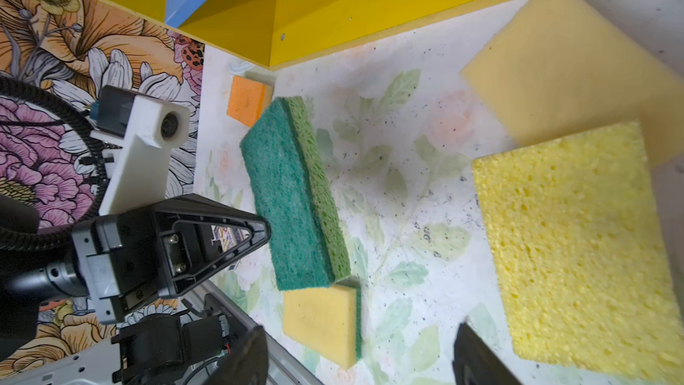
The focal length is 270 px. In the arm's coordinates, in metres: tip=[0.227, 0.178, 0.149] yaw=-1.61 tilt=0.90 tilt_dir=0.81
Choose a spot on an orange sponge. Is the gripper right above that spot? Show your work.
Orange sponge: at (251, 94)
Spot straight below the gripper: (488, 270)
Offset right in the image: about -0.341 m
Offset up in the image: about 0.211 m
Image right, in the arm's axes = (cos(yaw), sin(yaw)) = (cos(-1.61), sin(-1.61)) = (-0.039, -0.999)
Image up, in the arm's axes = (-sin(yaw), cos(yaw)) = (0.999, -0.039)
Move = offset right * image right + offset up * image up = -0.341 * (-0.039, -0.999) + 0.211 * (0.999, -0.039) = (0.224, 0.332) m
Goal = tip + move = (0.227, 0.178) + (0.224, 0.332) = (0.451, 0.510) m
Distance to move = sqrt(0.224^2 + 0.332^2) = 0.400 m
Lined up (within 0.02 m)? 0.400 >= 0.02, so no
